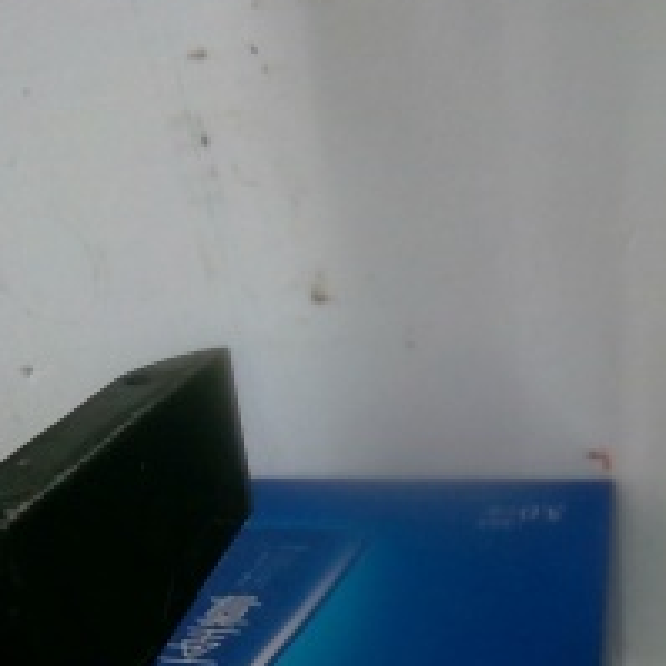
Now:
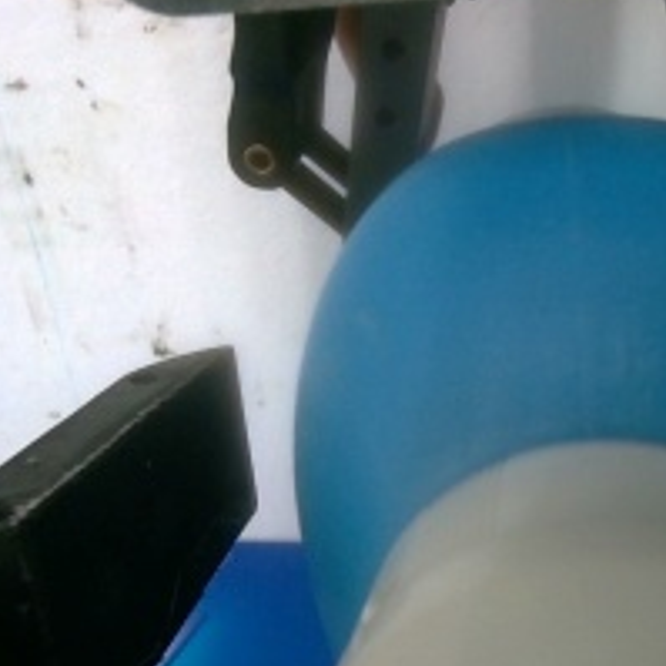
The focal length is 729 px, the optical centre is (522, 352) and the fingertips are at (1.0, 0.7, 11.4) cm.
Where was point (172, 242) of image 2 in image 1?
[329, 196]
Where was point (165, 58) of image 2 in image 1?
[330, 20]
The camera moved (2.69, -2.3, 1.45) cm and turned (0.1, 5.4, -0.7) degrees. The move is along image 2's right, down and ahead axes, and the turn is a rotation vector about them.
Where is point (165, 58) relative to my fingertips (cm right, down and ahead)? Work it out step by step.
Same point in image 1: (330, 20)
Lens distortion: small
With the camera's turn undone = (330, 20) rotated by (-0.1, -5.4, 0.7) degrees = (259, 9)
Shift in x = 259 - 165 = 94 px
Pixels from centre = 259 - 522 = -263 px
Depth = (focal length · move right - pixels from centre · move ahead) / shift = (729 · 2.69 - (-263) · 1.45) / 94 = (1961.01 - (-381.35)) / 94 = 2342.36 / 94 = 24.9 cm
Right of the camera = (x - centre x) · depth / focal length = (165 - 522) · 24.9 / 729 = -12.2 cm
Down from the camera = (y - centre y) · depth / focal length = (58 - 352) · 24.9 / 729 = -10.0 cm
From the fingertips = (right, down, depth) - fingertips = (-12.2, -10.0, 24.9) - (1.0, 0.7, 11.4) = (-13.2, -10.7, 13.5) cm
If I closed now, would that point be between the fingertips? no
